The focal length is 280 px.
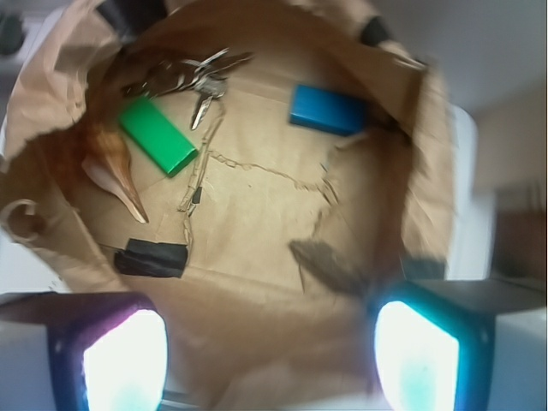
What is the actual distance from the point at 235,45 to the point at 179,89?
5.9 cm

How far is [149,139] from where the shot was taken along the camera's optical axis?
21.6 centimetres

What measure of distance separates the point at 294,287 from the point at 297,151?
11.5cm

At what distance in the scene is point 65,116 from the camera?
12.9 cm

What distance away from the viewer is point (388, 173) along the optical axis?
0.787 feet

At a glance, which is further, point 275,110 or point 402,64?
point 275,110

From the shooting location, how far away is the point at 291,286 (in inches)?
9.14

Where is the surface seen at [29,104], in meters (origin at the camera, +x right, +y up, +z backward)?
(-0.114, 0.052, -0.129)

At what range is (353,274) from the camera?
21.8 cm

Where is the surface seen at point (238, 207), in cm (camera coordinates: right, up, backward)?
(-1.8, 0.2, -23.5)

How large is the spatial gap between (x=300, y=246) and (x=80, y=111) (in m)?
0.175

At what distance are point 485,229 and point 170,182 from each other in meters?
0.294

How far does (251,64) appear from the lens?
0.236m

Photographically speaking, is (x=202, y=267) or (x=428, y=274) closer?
(x=428, y=274)

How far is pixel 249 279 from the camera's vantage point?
9.07 inches

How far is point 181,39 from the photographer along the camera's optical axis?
0.218 metres

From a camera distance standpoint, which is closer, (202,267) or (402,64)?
(402,64)

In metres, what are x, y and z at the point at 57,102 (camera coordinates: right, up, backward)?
(-0.099, 0.052, -0.130)

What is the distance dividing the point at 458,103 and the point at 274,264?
23.7cm

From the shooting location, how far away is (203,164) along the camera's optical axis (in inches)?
9.02

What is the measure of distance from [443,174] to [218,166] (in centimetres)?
16.1
